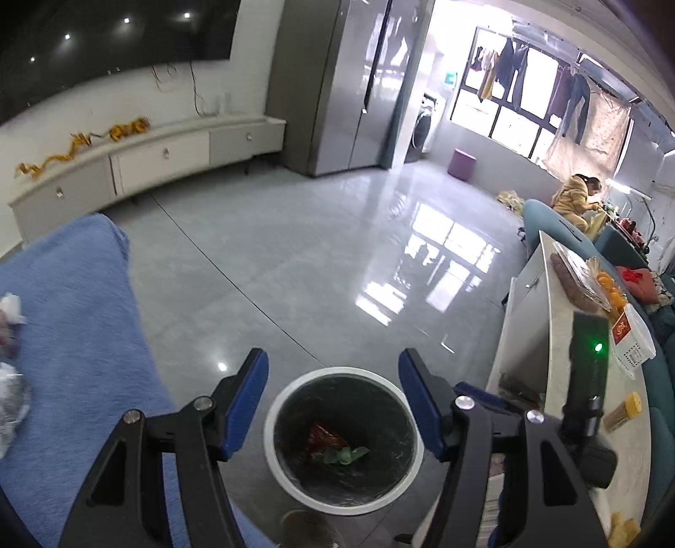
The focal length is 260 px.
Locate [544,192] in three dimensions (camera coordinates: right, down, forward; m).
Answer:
(2.717, -1.178, 2.348)

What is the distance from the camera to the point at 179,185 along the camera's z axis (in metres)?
1.359

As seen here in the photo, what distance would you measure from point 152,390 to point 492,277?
1.559 m

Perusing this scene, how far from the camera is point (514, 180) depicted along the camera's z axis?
2.566 meters

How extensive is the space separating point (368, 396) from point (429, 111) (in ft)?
10.277

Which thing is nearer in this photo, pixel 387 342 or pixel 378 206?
pixel 387 342

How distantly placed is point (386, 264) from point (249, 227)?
65.2 cm

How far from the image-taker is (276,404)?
360 mm

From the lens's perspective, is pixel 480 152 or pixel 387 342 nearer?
pixel 387 342

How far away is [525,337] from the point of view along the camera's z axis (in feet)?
1.853

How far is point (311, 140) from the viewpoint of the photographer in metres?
1.538

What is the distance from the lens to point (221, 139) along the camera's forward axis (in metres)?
1.272

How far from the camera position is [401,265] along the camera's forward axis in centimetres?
116.8

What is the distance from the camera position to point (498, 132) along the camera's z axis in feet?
8.047

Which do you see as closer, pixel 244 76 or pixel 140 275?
pixel 140 275

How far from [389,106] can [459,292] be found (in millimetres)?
1682

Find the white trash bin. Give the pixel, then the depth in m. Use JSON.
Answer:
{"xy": [344, 441], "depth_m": 0.479}

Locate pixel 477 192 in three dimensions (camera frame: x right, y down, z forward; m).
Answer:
(1.745, -1.117, 2.658)
